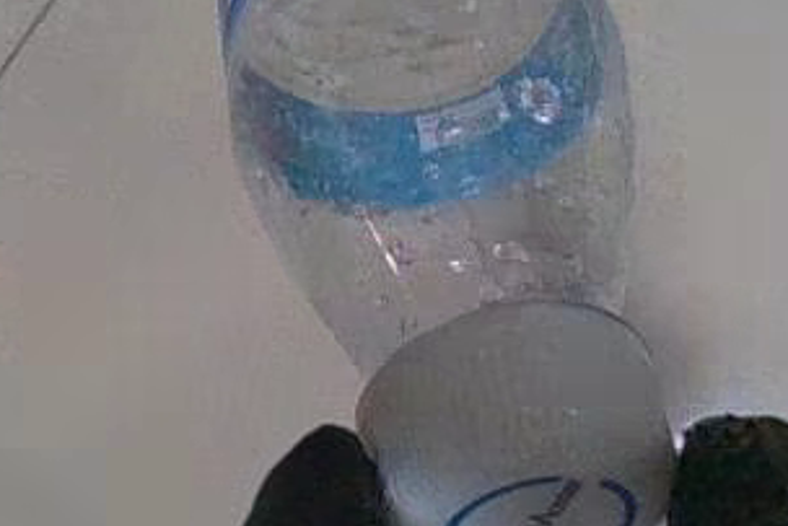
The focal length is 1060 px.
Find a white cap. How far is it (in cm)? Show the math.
Pixel: (517, 426)
Edge pixels: (386, 482), (658, 397)
Size in the image = √((658 - 386)² + (482 - 397)²) = 285 px
Real size ≈ 2.7 cm
Distance from the camera = focal length × real size / size in the image = 1060 × 2.7 / 285 = 10.0 cm
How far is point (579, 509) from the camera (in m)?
0.103
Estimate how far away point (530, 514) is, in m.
0.103
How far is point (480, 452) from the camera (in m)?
0.097
